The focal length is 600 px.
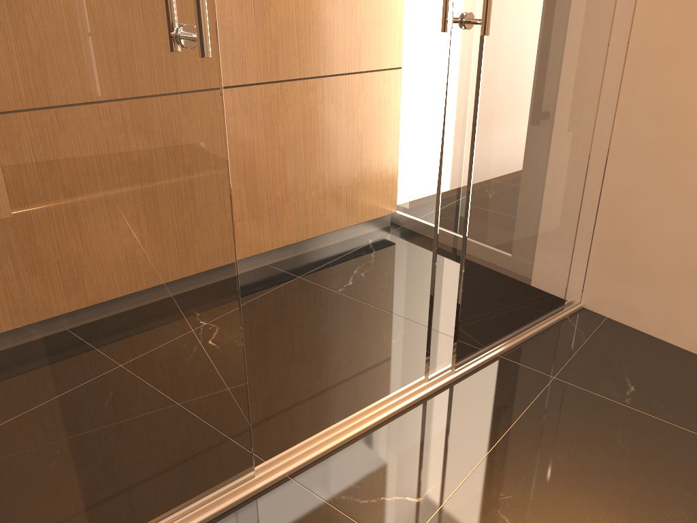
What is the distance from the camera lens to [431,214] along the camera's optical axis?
347cm

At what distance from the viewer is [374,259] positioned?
325cm

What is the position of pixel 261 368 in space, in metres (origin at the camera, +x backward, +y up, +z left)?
(-2.33, -0.41, 0.34)

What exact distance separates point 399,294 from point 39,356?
1.85 m

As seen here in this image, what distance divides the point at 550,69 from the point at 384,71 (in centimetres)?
131

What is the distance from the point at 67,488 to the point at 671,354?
2.20 metres

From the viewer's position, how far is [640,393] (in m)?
2.19

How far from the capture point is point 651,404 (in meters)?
2.13

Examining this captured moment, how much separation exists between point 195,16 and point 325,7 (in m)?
1.82

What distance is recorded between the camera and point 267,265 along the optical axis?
3177 mm

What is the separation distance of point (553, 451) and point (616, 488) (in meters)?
0.21

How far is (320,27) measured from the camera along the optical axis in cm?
285

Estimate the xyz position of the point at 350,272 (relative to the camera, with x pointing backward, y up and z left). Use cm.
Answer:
(-310, -6, -1)

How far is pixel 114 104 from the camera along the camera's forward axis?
119 cm

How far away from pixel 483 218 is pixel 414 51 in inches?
60.6

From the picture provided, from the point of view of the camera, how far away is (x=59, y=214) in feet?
3.89

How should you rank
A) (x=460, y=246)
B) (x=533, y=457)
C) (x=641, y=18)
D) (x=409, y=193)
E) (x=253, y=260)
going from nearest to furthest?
(x=533, y=457) < (x=460, y=246) < (x=641, y=18) < (x=253, y=260) < (x=409, y=193)

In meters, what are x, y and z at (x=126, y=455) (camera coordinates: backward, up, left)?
(-1.47, -0.47, 0.54)

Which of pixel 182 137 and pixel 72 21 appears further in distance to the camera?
pixel 182 137

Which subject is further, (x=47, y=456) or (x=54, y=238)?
(x=47, y=456)

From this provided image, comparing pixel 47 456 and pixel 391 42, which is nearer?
pixel 47 456

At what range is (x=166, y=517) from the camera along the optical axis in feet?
5.32

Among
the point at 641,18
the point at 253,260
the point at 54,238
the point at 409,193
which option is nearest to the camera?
the point at 54,238
